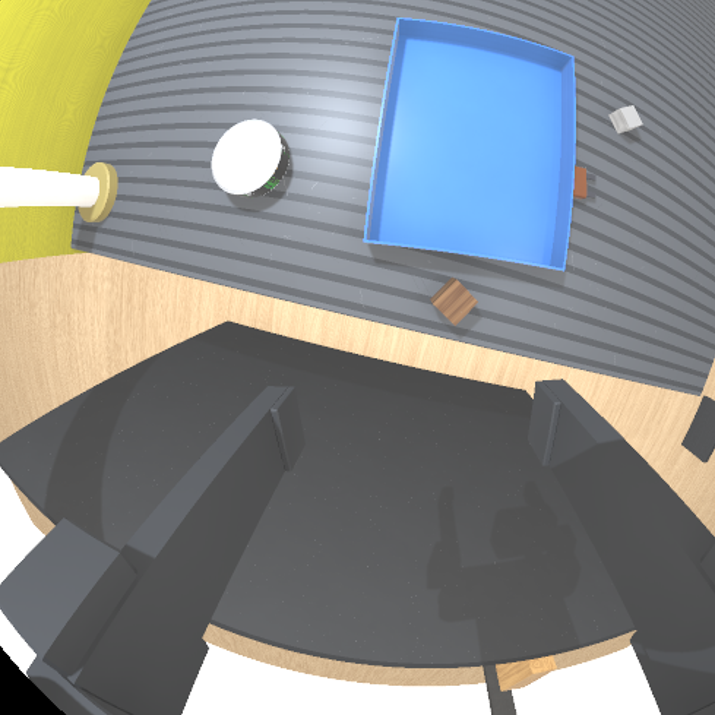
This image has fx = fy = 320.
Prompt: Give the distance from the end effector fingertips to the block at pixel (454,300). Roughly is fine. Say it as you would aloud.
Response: Twenty-two centimetres

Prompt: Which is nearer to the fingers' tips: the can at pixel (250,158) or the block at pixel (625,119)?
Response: The can

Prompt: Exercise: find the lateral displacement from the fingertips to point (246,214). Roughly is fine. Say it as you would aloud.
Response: Left: nineteen centimetres

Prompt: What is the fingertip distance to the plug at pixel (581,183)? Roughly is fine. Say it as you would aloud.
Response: Thirty-four centimetres

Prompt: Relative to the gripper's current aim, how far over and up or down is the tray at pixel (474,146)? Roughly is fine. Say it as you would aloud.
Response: Right: seven centimetres, then up: seventeen centimetres

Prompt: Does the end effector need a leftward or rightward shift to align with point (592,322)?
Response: Right

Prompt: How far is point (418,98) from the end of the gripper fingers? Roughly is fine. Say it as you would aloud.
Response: Thirty-three centimetres

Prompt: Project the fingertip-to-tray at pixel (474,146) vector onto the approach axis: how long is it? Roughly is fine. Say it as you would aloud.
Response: Twenty-five centimetres

